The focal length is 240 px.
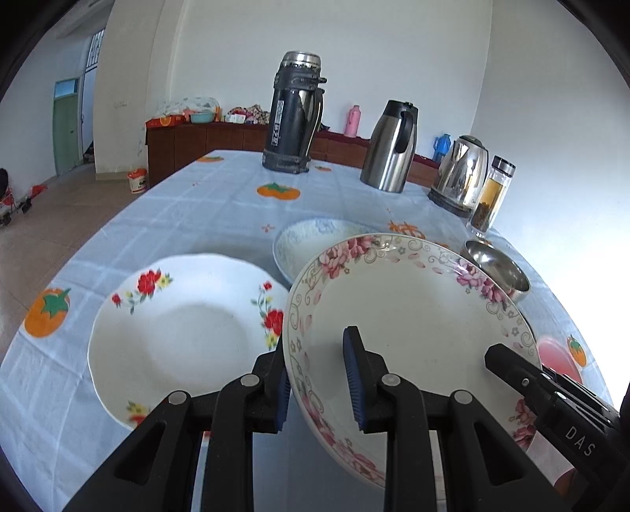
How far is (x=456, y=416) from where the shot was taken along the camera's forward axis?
0.06 meters

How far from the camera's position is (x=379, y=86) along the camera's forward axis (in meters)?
1.93

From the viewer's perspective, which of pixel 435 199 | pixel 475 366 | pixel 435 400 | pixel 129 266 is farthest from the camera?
pixel 435 199

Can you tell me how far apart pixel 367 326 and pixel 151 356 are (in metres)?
0.17

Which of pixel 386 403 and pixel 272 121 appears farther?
pixel 272 121

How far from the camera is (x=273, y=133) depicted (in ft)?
1.73

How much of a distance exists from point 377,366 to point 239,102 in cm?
286.8

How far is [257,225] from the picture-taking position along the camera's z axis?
34.3cm

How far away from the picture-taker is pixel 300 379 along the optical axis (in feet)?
0.29

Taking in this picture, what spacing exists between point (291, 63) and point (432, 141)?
2.49m

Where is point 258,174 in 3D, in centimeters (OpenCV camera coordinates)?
(-14.2, -23.3, 53.8)

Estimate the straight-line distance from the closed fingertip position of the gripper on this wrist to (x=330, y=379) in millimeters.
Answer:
28

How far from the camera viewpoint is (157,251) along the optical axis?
255 millimetres

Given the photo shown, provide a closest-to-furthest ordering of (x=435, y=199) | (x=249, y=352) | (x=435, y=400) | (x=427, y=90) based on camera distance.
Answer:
(x=435, y=400), (x=249, y=352), (x=435, y=199), (x=427, y=90)

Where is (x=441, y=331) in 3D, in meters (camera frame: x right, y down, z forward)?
(0.088, 0.042, 0.152)

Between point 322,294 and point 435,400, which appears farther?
point 322,294

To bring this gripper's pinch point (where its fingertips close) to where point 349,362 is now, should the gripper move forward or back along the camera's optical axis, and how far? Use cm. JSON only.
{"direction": "back", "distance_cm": 3.4}

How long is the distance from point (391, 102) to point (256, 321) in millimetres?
625

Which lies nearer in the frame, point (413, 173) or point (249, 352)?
point (249, 352)

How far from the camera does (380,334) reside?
0.14 m

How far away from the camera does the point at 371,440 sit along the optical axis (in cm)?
9.0

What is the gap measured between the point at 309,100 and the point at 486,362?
60.6 centimetres

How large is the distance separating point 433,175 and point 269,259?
8.026 feet

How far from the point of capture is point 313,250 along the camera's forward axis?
1.000 feet

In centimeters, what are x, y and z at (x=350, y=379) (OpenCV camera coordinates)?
(1.3, 4.3, 8.9)

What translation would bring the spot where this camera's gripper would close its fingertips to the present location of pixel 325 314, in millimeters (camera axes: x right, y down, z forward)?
(5, -10, 4)

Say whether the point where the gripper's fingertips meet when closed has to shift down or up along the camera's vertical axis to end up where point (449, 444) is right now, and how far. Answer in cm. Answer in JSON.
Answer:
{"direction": "down", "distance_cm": 2.0}
